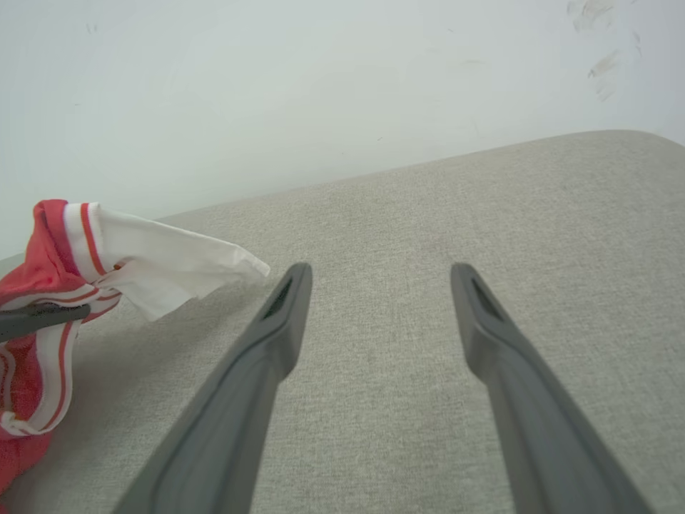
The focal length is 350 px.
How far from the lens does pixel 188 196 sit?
2.328 ft

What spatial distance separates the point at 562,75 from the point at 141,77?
0.680 metres

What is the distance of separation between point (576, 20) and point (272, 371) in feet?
2.142

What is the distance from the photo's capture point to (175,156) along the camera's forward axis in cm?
66.0

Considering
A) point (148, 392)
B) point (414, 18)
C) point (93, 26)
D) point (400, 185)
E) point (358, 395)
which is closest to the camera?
point (358, 395)

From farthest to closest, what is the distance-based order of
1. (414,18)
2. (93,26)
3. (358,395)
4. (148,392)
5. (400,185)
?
1. (93,26)
2. (414,18)
3. (400,185)
4. (148,392)
5. (358,395)

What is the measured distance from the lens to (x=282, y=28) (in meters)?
0.518

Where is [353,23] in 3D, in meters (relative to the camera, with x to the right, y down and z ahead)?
(0.016, -0.346, 0.505)

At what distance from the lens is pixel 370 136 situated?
0.606m

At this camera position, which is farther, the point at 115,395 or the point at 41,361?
the point at 115,395

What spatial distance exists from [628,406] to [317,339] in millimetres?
189

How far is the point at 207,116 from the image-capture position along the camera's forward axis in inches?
24.01

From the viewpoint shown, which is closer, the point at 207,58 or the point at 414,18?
the point at 414,18

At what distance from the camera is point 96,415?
0.856 ft

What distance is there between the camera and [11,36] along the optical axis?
0.555 meters

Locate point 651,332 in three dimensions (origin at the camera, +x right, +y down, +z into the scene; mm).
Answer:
(187, 46, 190)

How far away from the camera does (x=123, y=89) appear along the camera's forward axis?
0.593m

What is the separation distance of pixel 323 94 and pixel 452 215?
362mm

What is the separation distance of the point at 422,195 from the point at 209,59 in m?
0.425

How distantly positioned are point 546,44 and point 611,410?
1.801 ft

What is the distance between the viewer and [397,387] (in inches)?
8.28

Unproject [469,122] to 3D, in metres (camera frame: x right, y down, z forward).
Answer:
(0.217, -0.232, 0.575)
